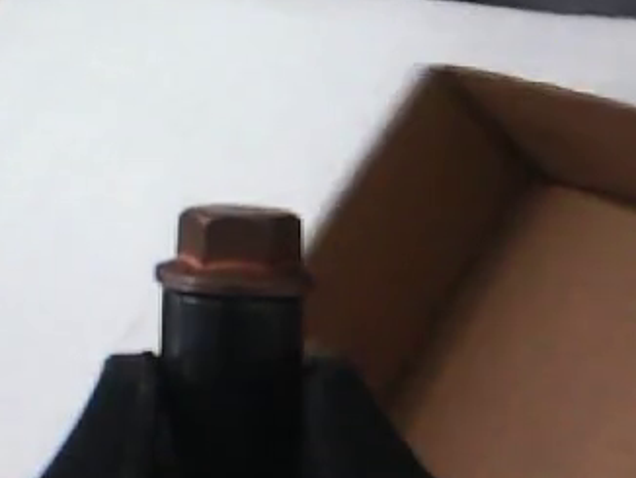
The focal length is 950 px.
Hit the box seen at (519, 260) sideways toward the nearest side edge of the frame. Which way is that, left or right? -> right
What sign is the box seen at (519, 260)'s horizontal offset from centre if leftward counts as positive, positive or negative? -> negative
